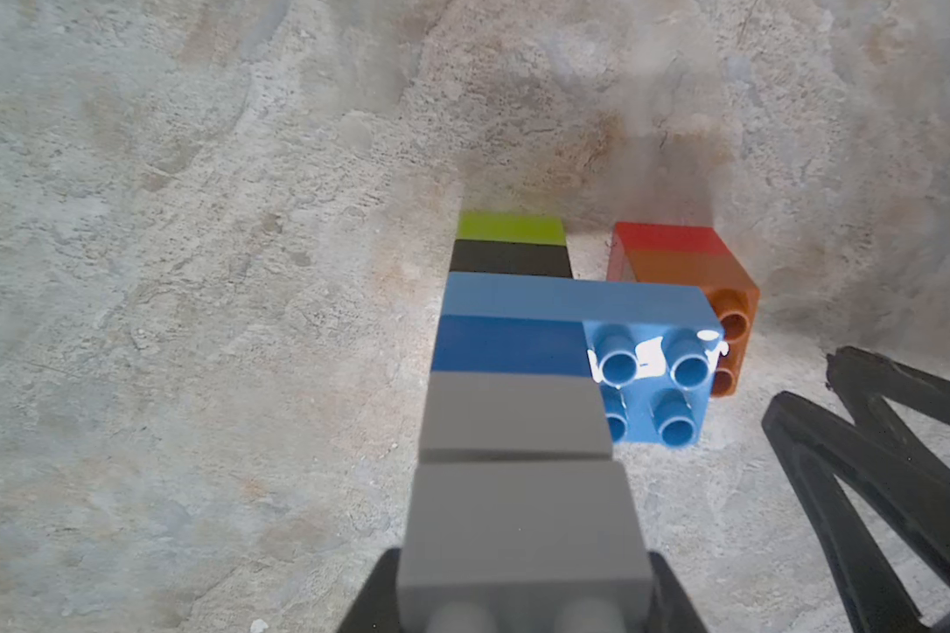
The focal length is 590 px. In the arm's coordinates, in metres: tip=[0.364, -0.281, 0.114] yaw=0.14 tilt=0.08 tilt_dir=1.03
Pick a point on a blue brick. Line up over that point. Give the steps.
Blue brick: at (498, 356)
Going straight down, the gripper lands at: (514, 283)
Error right in the picture: about -0.005 m
Error up in the picture: about 0.023 m (as if seen from straight overhead; perspective puts the point's pixel below the landing spot)
Picture right, in the arm's axes = (cos(yaw), sin(yaw)) = (cos(0.14), sin(0.14)) = (0.990, 0.140)
Picture up, in the arm's axes = (-sin(yaw), cos(yaw)) = (-0.140, 0.990)
Move = error right * picture right + error up * picture up = -0.005 * (0.990, 0.140) + 0.023 * (-0.140, 0.990) = (-0.008, 0.022) m
Target = tip + move = (0.364, -0.281) + (-0.008, 0.022) = (0.356, -0.259) m
Length of the move = sqrt((-0.008)^2 + 0.022^2) = 0.023 m
Lined up before moving (within 0.02 m)? 0.023 >= 0.02, so no
